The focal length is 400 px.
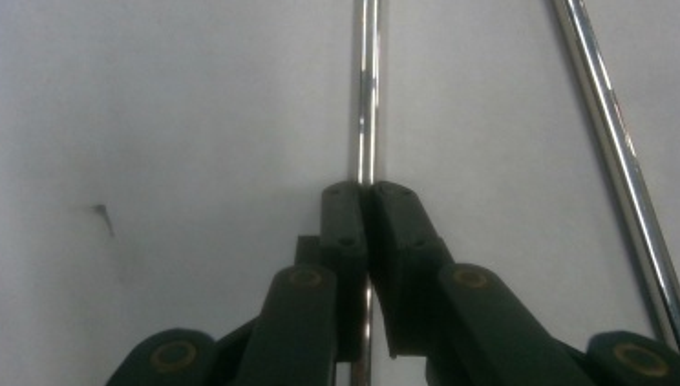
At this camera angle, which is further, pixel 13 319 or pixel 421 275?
pixel 13 319

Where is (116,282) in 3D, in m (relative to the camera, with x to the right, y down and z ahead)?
(-0.063, 0.025, 0.110)

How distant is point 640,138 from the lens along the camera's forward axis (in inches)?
4.47

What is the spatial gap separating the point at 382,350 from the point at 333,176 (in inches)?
1.83

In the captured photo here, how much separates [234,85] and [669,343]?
139mm

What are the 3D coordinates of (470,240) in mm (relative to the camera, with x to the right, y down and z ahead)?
(38, 14, 115)

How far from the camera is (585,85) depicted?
0.360 ft

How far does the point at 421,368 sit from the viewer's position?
0.12 metres

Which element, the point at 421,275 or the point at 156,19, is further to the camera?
the point at 156,19

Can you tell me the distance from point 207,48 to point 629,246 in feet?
0.43

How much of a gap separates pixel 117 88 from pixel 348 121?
0.06 meters

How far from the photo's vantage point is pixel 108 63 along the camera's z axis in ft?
0.32

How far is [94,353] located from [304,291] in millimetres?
87

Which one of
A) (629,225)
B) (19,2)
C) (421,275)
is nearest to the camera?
(421,275)

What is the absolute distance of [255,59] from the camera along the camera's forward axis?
0.10 meters

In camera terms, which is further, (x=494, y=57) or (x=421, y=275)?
(x=494, y=57)

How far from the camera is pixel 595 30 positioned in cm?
10.7

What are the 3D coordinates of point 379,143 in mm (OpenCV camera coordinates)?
(11, -13, 108)

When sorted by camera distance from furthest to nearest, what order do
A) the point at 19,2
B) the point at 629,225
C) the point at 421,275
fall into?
the point at 629,225
the point at 19,2
the point at 421,275

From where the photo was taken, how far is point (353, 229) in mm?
78

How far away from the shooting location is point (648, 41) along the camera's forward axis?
0.357 feet

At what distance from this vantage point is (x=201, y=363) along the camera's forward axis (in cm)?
5.2
